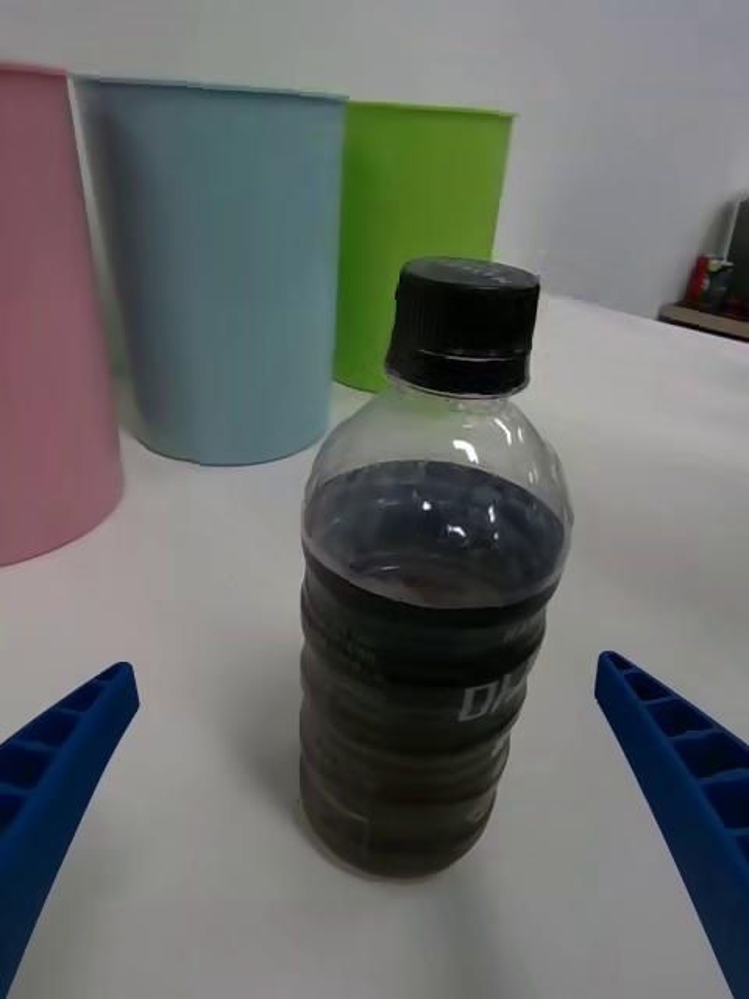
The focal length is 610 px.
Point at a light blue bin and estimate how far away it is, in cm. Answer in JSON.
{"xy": [222, 241], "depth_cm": 34.8}
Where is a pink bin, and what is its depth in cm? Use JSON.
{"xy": [61, 462], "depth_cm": 32.2}
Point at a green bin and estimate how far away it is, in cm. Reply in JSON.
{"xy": [401, 181], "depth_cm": 45.7}
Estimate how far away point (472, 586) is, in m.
0.135
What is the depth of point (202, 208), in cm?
33.7
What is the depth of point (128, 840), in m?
0.203
